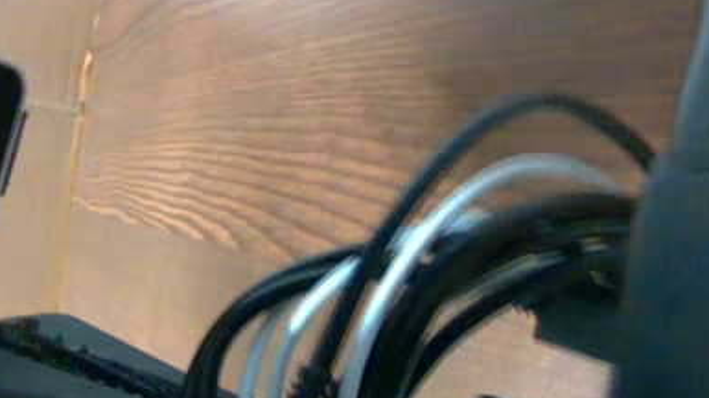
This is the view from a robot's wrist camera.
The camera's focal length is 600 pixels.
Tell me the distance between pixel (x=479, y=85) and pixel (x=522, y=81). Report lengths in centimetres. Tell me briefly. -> roughly 2.3 cm
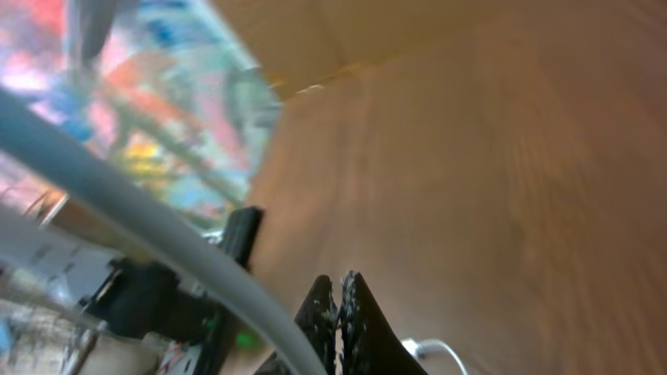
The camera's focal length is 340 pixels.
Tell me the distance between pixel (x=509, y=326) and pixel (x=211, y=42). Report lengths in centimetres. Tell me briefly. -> roughly 81.5 cm
